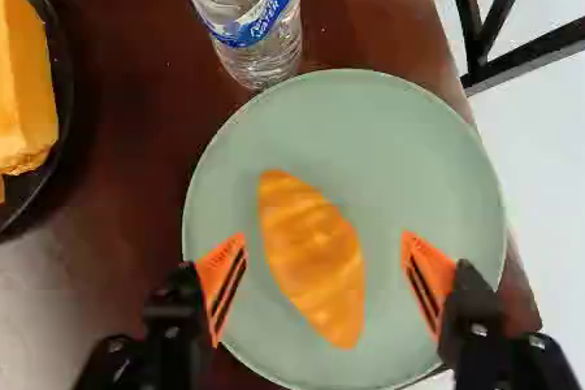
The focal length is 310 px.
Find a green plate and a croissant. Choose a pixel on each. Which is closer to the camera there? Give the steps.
Green plate: pixel (427, 159), depth: about 25.6 cm
Croissant: pixel (311, 256), depth: about 21.5 cm
Comparison: 21.5 < 25.6
Answer: croissant
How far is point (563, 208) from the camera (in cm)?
103.8
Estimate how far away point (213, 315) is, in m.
0.13
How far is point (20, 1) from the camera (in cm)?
21.4
